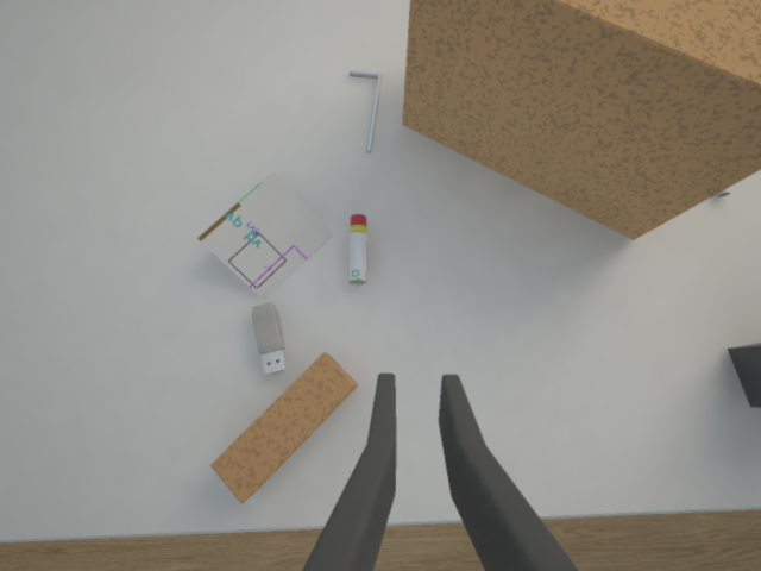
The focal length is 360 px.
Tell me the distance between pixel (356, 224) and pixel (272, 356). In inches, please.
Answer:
3.7
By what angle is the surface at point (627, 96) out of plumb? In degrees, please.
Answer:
0
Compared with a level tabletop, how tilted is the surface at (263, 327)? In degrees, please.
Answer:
0
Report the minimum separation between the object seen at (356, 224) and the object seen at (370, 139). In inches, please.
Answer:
2.0
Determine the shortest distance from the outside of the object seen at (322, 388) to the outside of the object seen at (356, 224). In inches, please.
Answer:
1.7
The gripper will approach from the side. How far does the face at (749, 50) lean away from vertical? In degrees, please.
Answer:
90
